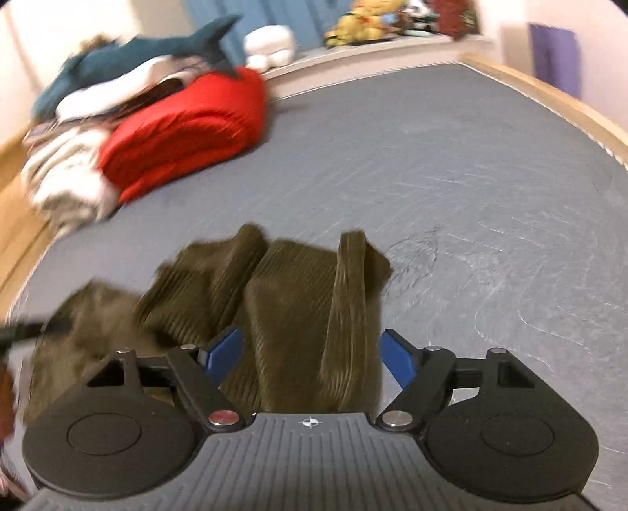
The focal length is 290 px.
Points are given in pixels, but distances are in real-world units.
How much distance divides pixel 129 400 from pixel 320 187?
502 mm

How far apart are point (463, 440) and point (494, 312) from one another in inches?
10.35

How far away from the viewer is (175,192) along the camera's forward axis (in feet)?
2.574

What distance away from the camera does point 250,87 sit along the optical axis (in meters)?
0.850

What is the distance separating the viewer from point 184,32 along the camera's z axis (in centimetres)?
127.2

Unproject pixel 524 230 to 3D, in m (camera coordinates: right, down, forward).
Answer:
(0.277, -0.046, 0.311)

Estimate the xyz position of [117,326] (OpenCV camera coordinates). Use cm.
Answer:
(-30.6, 9.6, 38.3)

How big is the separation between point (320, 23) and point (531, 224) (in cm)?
192.7

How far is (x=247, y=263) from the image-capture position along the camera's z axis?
0.396m

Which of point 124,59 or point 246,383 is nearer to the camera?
point 246,383

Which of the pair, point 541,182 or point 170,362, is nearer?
point 170,362

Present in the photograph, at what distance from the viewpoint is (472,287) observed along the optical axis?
289 millimetres

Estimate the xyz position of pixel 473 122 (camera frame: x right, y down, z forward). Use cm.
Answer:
(36.8, -32.9, 54.6)

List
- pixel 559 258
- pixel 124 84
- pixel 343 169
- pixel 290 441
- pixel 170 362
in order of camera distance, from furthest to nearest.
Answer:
pixel 124 84
pixel 343 169
pixel 559 258
pixel 170 362
pixel 290 441

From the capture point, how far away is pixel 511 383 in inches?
2.74

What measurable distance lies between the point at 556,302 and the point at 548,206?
171 mm

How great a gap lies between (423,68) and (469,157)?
863 mm

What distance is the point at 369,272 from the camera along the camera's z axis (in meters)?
0.335

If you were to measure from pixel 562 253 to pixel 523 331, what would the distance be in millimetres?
131

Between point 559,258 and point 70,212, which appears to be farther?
point 70,212

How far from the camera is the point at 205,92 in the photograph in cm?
72.0

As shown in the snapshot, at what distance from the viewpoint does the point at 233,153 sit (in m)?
0.780

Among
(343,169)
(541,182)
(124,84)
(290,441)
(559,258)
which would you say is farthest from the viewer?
(124,84)
